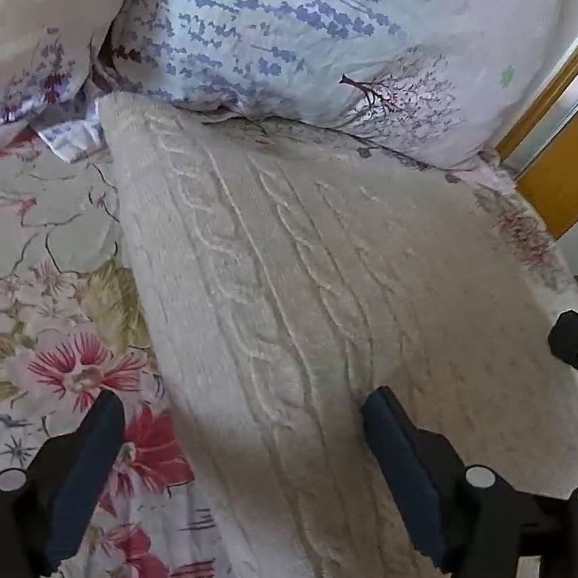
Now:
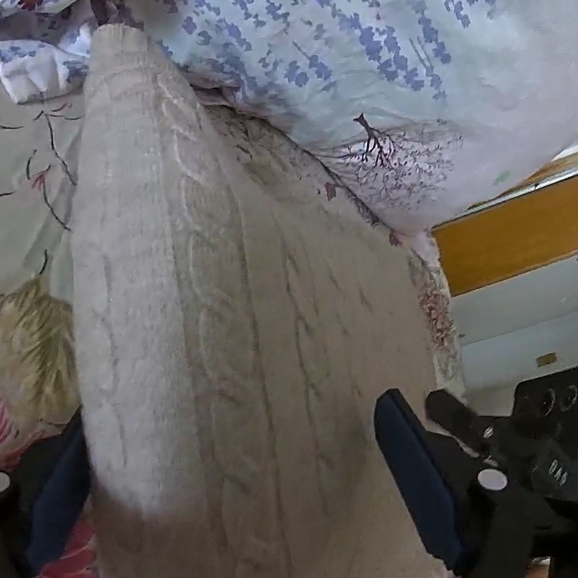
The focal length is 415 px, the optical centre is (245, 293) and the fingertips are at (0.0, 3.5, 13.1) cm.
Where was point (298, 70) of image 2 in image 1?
[268, 64]
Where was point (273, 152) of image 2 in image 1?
[295, 139]
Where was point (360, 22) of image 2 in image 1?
[291, 6]
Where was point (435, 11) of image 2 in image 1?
out of view
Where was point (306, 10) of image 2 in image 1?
[245, 18]
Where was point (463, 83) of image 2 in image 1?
[405, 9]
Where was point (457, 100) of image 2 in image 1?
[411, 25]
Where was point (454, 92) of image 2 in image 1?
[403, 20]
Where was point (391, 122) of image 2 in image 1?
[371, 71]
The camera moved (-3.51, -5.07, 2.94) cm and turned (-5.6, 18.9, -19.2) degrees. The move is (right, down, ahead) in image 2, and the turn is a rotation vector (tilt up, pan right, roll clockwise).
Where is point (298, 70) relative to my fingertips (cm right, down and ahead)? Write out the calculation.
In image 1: (268, 64)
Lens distortion: too large to triangulate
Depth ≈ 18.8 cm
Right of the camera ≈ 2.7 cm
Down from the camera ≈ -11.3 cm
Offset = (right, down, depth) - fingertips = (2.7, -11.3, 18.8) - (0.0, 3.5, 13.1) = (2.7, -14.8, 5.7) cm
Would the fingertips close on that exact spot? no
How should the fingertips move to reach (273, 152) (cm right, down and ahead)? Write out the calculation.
In image 1: (295, 139)
Lens distortion: too large to triangulate
Depth ≈ 25.5 cm
Right of the camera ≈ 1.8 cm
Down from the camera ≈ -9.0 cm
Offset = (right, down, depth) - fingertips = (1.8, -9.0, 25.5) - (0.0, 3.5, 13.1) = (1.8, -12.5, 12.4) cm
Would the fingertips close on that exact spot? no
